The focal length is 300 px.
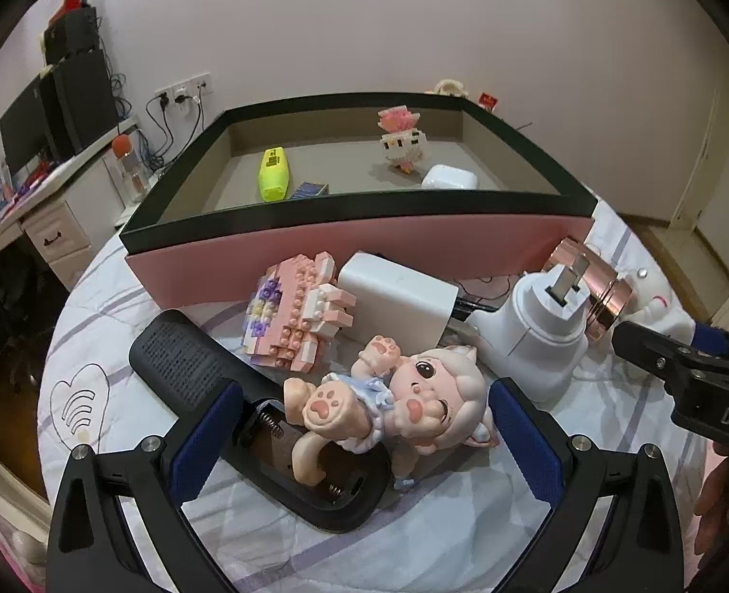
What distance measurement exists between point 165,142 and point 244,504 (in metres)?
1.29

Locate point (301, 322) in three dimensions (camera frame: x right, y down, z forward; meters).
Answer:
(-0.023, 0.010, 0.109)

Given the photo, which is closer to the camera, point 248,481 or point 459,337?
point 248,481

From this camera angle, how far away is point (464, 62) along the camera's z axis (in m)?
0.82

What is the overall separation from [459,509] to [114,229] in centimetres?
114.3

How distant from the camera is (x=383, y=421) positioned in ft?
0.28

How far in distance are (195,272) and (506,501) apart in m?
0.18

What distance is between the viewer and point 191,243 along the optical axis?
0.407 feet

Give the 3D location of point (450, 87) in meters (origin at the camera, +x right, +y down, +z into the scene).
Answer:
(0.276, -0.666, 0.739)

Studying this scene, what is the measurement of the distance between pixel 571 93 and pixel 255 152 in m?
1.47

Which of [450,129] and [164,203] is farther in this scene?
[450,129]

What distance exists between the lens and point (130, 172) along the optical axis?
69.6 centimetres

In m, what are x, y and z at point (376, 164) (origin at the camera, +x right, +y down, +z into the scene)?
(0.011, -0.122, 0.255)

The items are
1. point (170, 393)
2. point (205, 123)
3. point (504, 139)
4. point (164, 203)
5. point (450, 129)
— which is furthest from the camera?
point (205, 123)

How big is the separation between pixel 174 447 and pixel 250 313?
0.08 metres

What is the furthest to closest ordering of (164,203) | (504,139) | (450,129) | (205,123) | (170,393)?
(205,123) > (450,129) > (504,139) > (164,203) > (170,393)

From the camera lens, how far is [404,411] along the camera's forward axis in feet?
0.28

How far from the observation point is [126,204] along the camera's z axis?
77.3 centimetres

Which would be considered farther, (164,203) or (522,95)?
(522,95)

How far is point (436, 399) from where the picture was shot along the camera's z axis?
9.1 centimetres

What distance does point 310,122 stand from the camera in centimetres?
28.2

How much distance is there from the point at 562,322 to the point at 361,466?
0.296ft

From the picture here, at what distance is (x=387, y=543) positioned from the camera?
8.2cm
